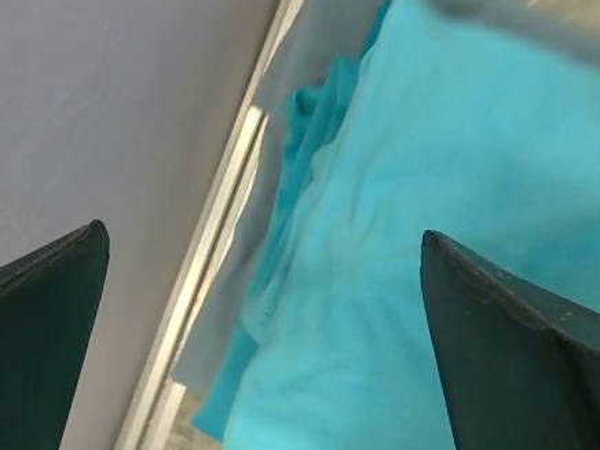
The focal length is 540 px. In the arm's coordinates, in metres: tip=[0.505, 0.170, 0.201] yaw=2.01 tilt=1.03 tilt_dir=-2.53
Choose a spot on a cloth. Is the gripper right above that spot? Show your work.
Cloth: pixel (578, 174)
Going straight down, the gripper lands at: (335, 242)
Gap right in the picture: about 0.103 m
Gap up in the picture: about 0.029 m
Picture right, in the arm's axes = (cos(yaw), sin(yaw)) = (cos(2.01), sin(2.01)) = (-0.425, 0.905)
Picture up, in the arm's axes = (-sin(yaw), cos(yaw)) = (-0.905, -0.425)
Move = gap right * picture right + gap up * picture up = 0.103 * (-0.425, 0.905) + 0.029 * (-0.905, -0.425) = (-0.070, 0.081) m
New position = tip + move = (0.505, 0.170) + (-0.070, 0.081) = (0.435, 0.251) m
Length of the move = sqrt((-0.070)^2 + 0.081^2) = 0.107 m
Lined up (within 0.02 m)? 0.107 >= 0.02, so no
